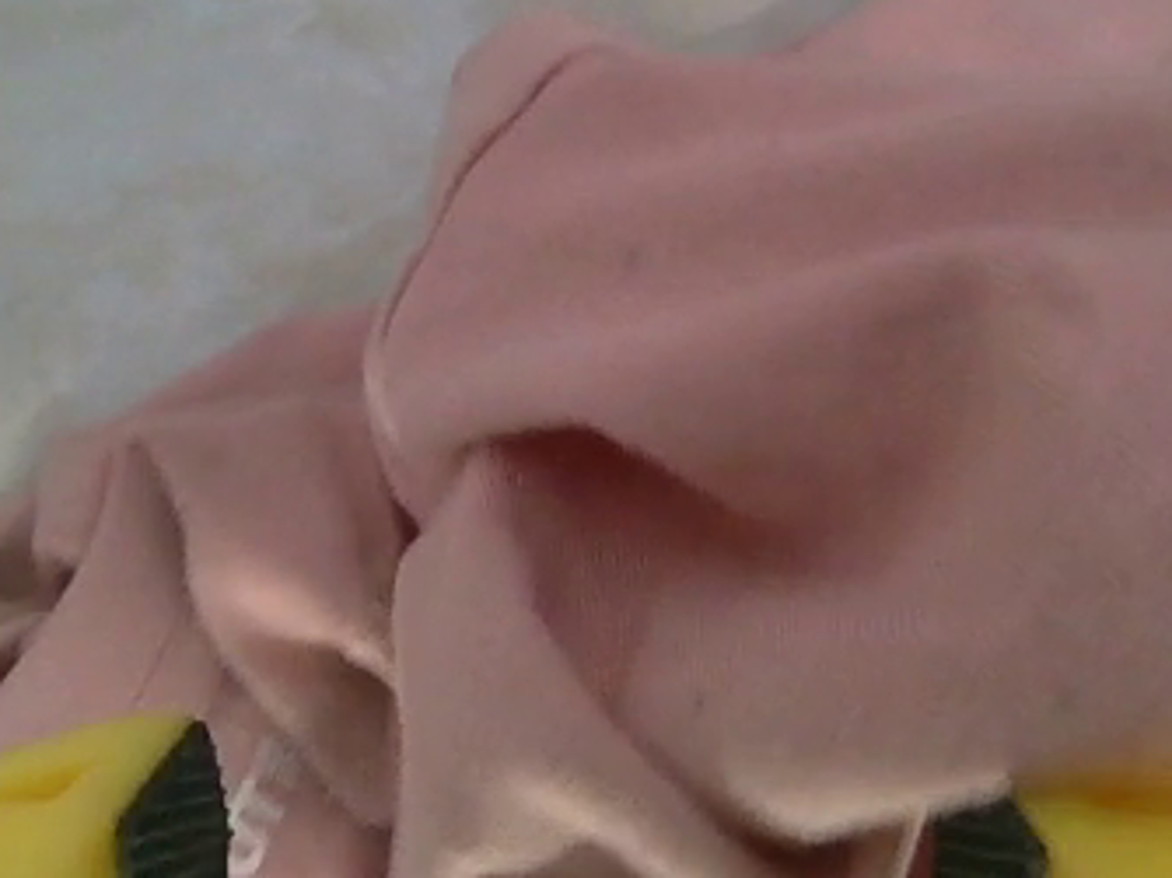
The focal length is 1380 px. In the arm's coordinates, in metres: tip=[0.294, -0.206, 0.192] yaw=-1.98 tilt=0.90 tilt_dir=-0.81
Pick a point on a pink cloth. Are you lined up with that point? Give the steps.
Pink cloth: pixel (1086, 362)
Spot straight below the gripper: (140, 783)
Gap right in the picture ~ 0.022 m
Gap up in the picture ~ 0.026 m
Picture right, in the arm's axes = (cos(yaw), sin(yaw)) = (cos(-1.98), sin(-1.98)) = (-0.398, -0.917)
Picture up, in the arm's axes = (-sin(yaw), cos(yaw)) = (0.917, -0.398)
Move = gap right * picture right + gap up * picture up = 0.022 * (-0.398, -0.917) + 0.026 * (0.917, -0.398) = (0.015, -0.031) m
Goal = tip + move = (0.294, -0.206) + (0.015, -0.031) = (0.309, -0.237) m
Length of the move = sqrt(0.015**2 + (-0.031)**2) = 0.034 m
Lined up (within 0.02 m)? 0.034 >= 0.02, so no
